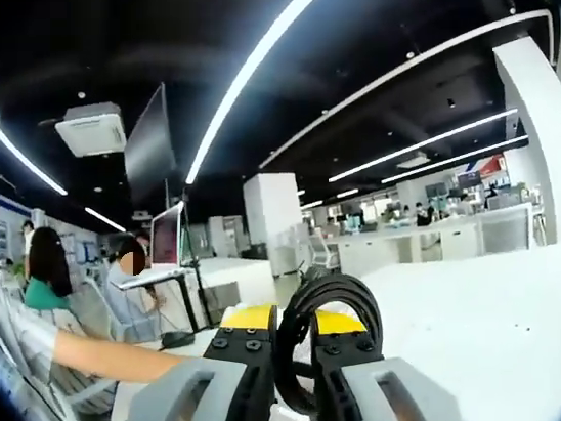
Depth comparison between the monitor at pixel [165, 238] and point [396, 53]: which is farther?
Point [396, 53]

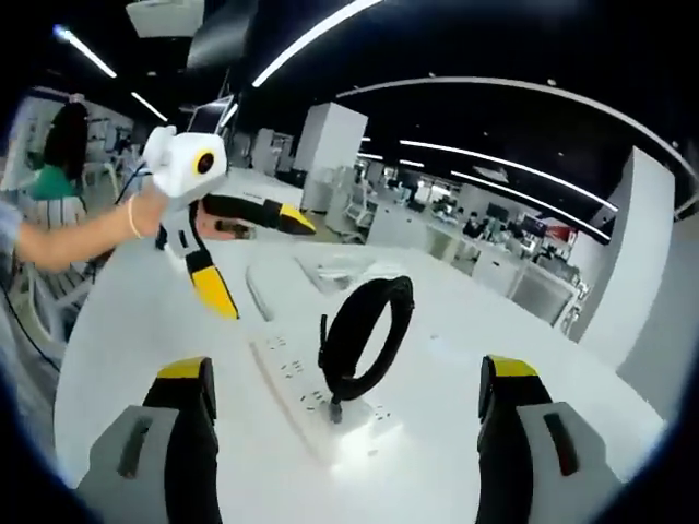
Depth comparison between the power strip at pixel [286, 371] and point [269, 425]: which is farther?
The power strip at pixel [286, 371]

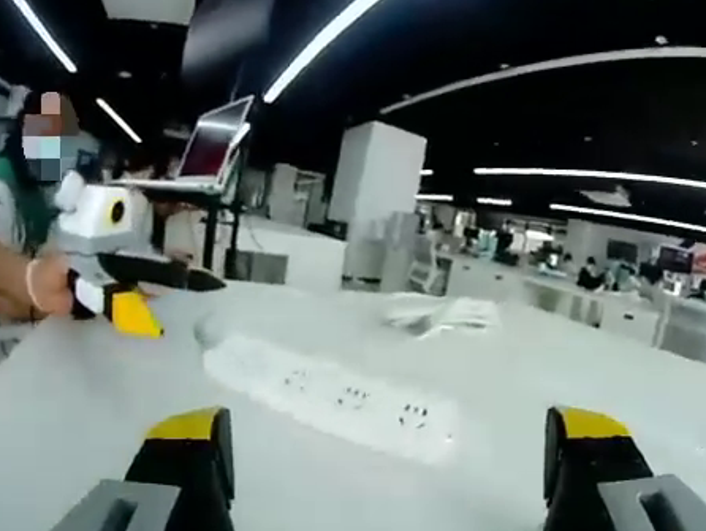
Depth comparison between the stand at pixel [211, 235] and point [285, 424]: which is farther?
The stand at pixel [211, 235]

